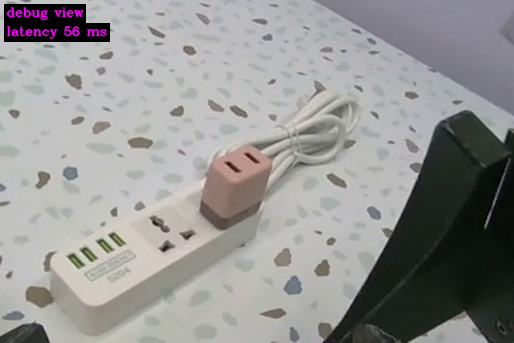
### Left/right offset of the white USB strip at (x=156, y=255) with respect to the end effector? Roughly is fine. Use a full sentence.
The lateral shift required before the jaws line up with the white USB strip at (x=156, y=255) is 4 centimeters left.

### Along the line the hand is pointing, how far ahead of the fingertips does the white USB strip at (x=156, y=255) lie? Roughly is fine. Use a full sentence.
The forward offset of the white USB strip at (x=156, y=255) from the gripper's fingertips along the gripper's axis is 15 centimeters.

